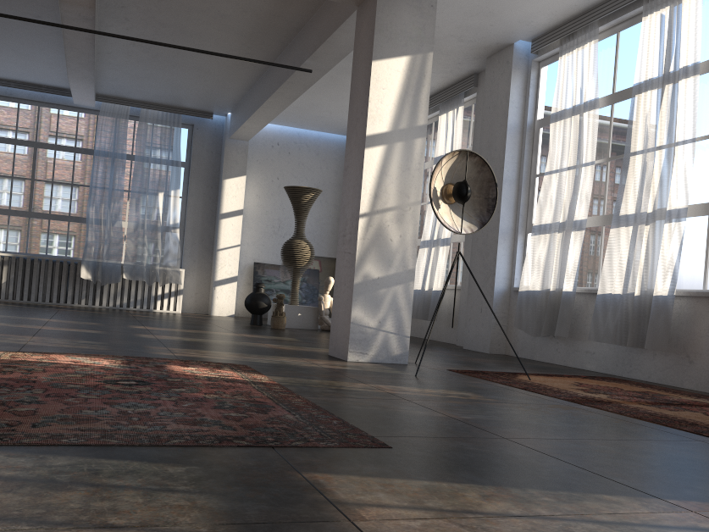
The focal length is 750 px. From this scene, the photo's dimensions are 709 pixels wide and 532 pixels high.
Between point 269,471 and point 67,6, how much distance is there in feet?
24.7

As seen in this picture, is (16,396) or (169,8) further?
(169,8)

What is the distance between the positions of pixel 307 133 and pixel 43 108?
5.08 metres

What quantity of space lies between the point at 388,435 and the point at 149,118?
41.5ft

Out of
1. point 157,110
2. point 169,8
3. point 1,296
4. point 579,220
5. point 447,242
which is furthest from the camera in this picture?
point 157,110

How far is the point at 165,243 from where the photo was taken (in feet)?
47.0

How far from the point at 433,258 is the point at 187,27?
4.82m

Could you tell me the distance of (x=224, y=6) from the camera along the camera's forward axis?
924 centimetres

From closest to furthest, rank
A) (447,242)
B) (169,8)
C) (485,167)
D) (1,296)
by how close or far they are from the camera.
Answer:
1. (485,167)
2. (169,8)
3. (447,242)
4. (1,296)

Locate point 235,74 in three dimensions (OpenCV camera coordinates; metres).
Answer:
(-1.91, -3.05, 12.13)

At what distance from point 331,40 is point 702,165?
4.21 meters

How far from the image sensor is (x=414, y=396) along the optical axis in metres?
4.53

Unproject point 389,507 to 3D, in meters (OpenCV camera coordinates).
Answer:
(0.10, 0.66, 2.03)

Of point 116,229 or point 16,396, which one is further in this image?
point 116,229

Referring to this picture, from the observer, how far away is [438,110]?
492 inches

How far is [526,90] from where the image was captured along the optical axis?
381 inches

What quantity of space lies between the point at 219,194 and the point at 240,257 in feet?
4.39

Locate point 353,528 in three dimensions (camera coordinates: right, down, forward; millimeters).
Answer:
(-2, 643, 1819)

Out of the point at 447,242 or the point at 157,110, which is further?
the point at 157,110

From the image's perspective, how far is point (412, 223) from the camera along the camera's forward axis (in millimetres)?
6874

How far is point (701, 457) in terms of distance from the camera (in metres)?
3.19

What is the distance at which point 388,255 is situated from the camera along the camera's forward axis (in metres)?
6.79

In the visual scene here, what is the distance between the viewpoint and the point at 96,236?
46.4ft
